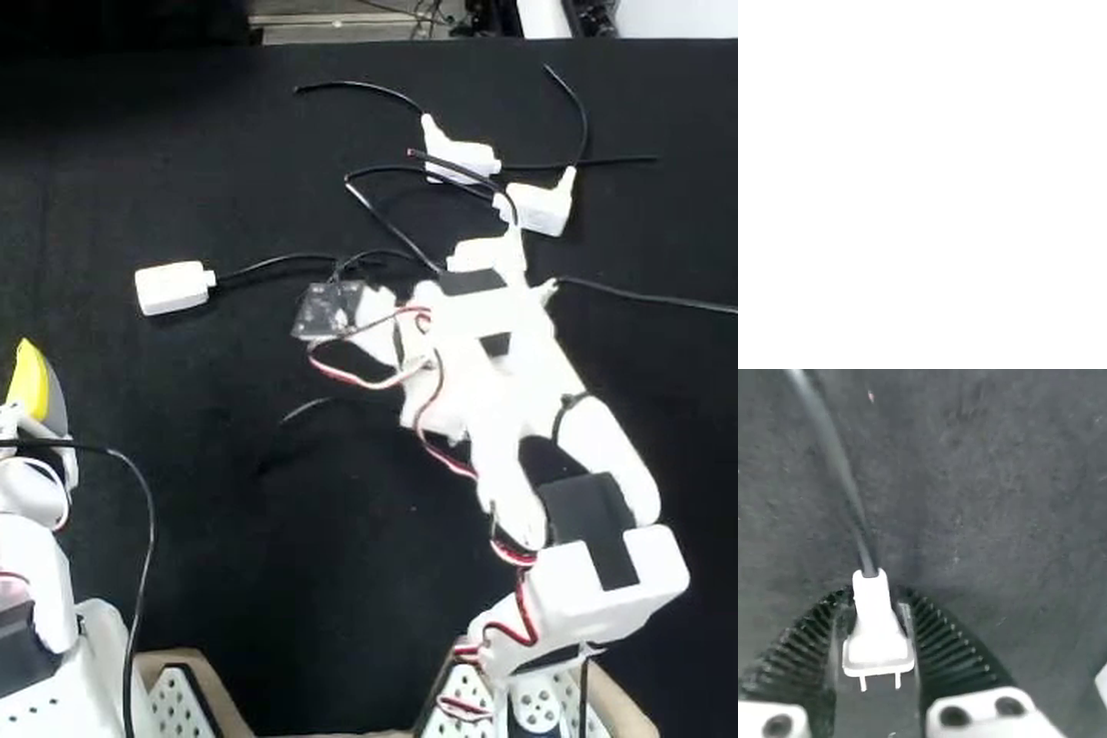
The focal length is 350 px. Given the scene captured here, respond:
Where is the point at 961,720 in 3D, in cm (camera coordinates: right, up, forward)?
(0.8, -3.6, 7.7)

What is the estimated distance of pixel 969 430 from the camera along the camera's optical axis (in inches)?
4.12

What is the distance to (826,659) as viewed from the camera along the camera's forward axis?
0.09 meters

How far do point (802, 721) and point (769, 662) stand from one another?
0.02 metres

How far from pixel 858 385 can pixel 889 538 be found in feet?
0.16

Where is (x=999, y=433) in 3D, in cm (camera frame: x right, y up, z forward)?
(2.3, 3.6, 10.6)

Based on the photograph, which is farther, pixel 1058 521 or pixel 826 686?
pixel 1058 521

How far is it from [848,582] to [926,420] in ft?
0.21

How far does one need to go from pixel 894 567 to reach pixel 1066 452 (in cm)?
6.6

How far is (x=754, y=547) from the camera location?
120 millimetres

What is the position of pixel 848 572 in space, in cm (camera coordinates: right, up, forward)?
(-2.7, -0.7, 12.6)

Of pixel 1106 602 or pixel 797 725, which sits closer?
pixel 797 725

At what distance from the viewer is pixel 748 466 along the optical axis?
4.19 inches

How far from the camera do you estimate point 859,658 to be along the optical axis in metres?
0.12

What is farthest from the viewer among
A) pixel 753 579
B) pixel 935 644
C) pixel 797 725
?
pixel 753 579

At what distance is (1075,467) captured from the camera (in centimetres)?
11.2

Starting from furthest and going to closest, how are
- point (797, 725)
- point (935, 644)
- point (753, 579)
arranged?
point (753, 579) > point (935, 644) > point (797, 725)

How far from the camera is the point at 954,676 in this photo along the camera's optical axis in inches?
3.52

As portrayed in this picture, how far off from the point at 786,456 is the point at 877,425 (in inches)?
1.18

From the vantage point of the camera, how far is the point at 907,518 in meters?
0.12

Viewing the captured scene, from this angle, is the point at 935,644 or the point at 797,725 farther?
the point at 935,644

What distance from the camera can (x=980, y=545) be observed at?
123 millimetres

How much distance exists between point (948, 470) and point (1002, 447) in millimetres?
17
